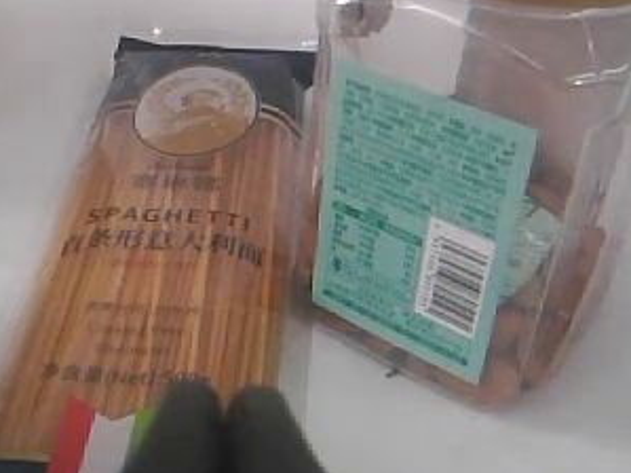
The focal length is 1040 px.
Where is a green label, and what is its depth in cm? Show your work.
Location: (423, 167)
Edges: (322, 198), (514, 249)
Size in pixels = sqrt((514 - 322)**2 + (249 - 198)**2) = 199 px
Physical size ~ 6.4 cm
Depth = focal length * physical size / size in pixels = 1040 * 6.4 / 199 = 33.4 cm
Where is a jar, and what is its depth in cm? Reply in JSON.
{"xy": [511, 7], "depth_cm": 27.1}
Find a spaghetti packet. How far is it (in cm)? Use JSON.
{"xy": [159, 292], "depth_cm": 34.5}
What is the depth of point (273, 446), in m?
0.100
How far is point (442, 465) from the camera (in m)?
0.326
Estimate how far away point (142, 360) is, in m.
0.322
